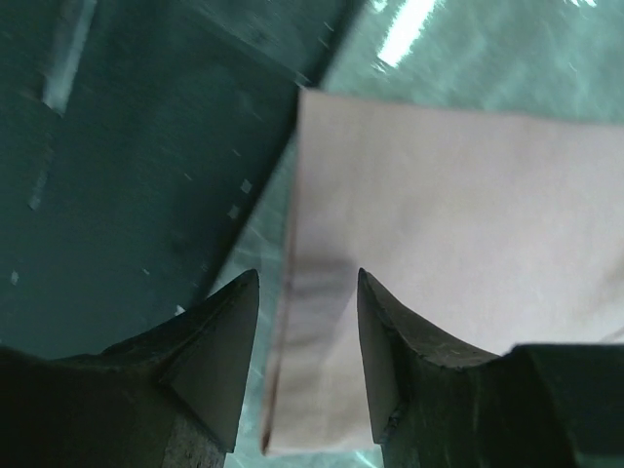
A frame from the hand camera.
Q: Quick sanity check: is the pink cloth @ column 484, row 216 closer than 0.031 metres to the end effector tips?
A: Nope
